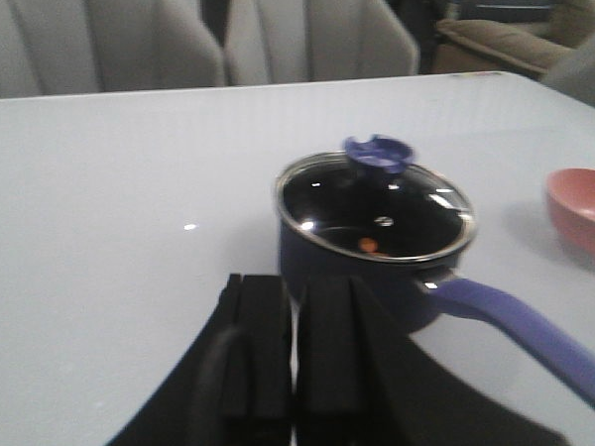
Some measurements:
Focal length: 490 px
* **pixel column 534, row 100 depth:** 95.1 centimeters
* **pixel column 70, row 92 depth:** 101.5 centimeters
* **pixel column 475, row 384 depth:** 39.0 centimeters
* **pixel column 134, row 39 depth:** 102.5 centimeters
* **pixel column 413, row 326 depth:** 41.4 centimeters
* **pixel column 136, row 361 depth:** 38.4 centimeters
